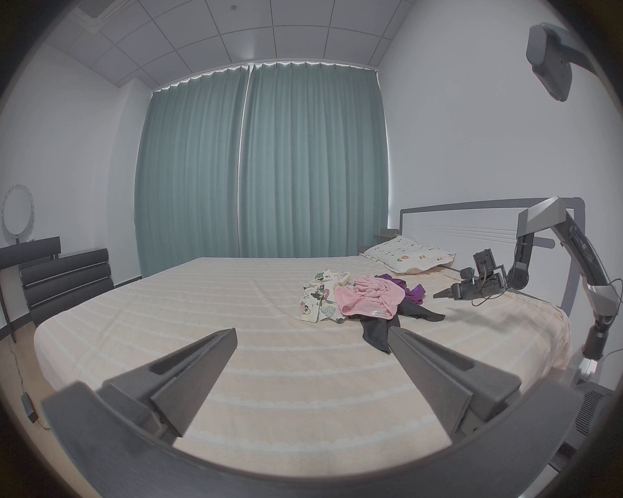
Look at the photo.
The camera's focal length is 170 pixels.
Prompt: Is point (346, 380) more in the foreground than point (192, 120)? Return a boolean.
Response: True

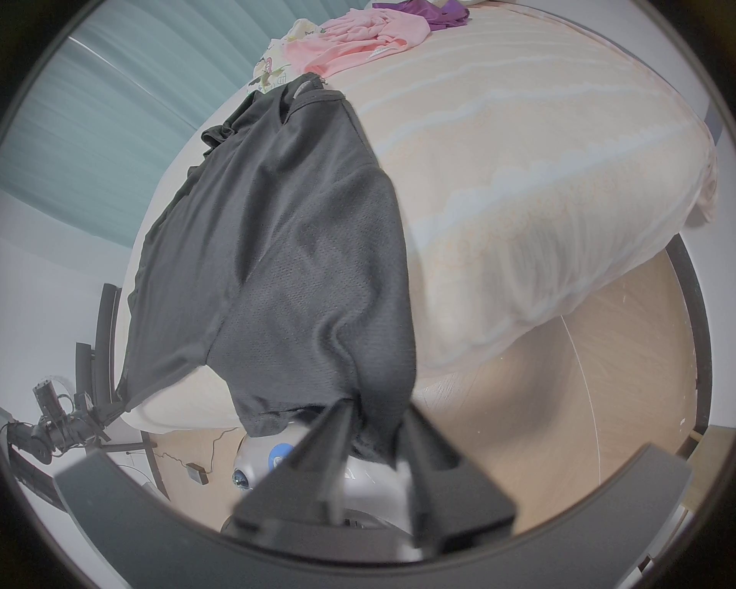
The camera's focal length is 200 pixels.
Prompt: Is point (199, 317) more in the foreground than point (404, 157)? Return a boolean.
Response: False

